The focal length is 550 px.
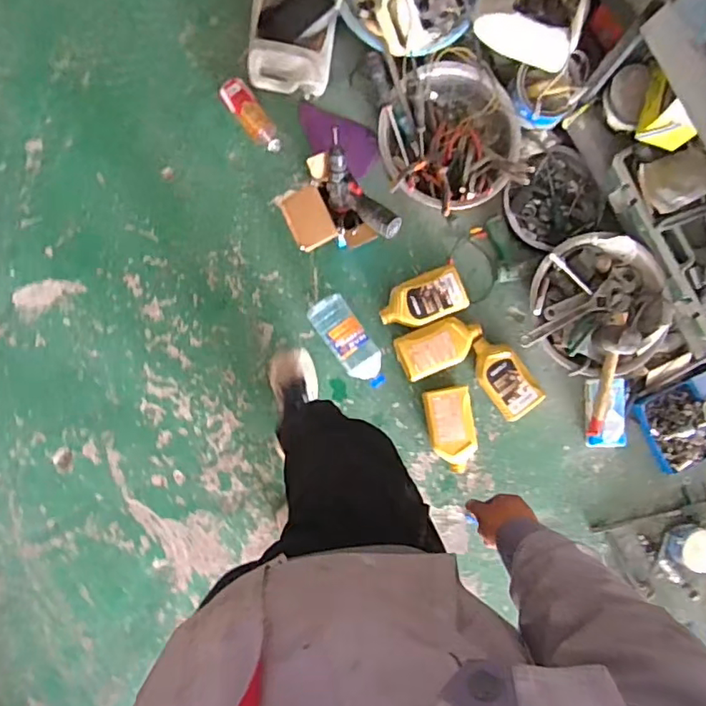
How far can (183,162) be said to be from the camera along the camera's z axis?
1.450 m

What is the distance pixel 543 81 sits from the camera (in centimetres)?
134.0

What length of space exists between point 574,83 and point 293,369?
3.132 ft

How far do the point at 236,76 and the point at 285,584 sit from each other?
4.506 ft

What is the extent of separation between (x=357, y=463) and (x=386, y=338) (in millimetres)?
705

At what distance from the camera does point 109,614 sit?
1.359 meters

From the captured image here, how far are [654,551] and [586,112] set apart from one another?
112.4 centimetres

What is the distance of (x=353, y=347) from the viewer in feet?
4.372

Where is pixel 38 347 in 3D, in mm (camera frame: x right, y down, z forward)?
(-763, -9, 1406)

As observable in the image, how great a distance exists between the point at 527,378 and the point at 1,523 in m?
1.354

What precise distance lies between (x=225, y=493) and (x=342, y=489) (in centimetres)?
77.1

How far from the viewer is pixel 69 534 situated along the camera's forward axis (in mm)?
1390

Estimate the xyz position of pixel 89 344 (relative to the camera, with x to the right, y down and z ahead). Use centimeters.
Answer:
(-64.2, -1.7, 140.8)

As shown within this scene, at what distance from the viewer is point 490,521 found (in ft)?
2.245

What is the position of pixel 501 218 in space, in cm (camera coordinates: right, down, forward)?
(38.3, -34.2, 143.0)

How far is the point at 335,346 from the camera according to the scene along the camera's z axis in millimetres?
1330

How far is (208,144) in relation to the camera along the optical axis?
146.0cm

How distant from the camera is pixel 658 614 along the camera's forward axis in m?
0.395
